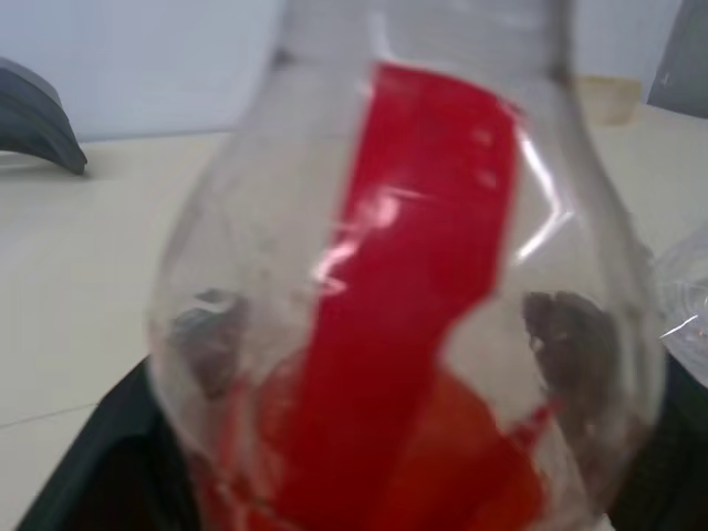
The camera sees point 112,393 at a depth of 2.7 in.
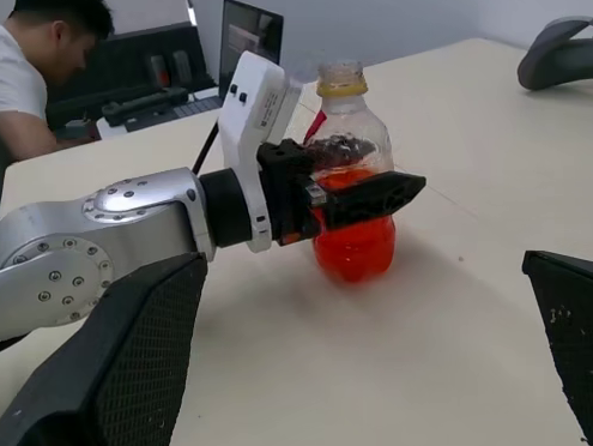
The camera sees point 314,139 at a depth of 11.8 in.
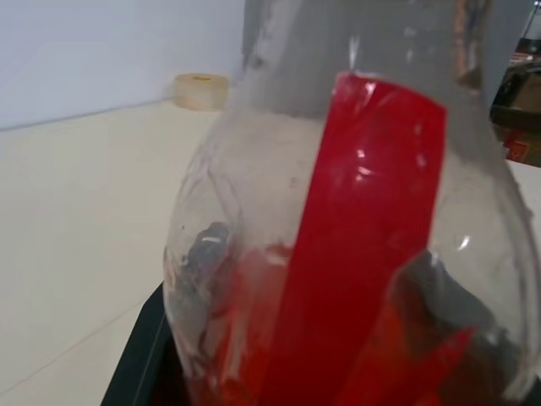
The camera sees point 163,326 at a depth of 2.7 in.
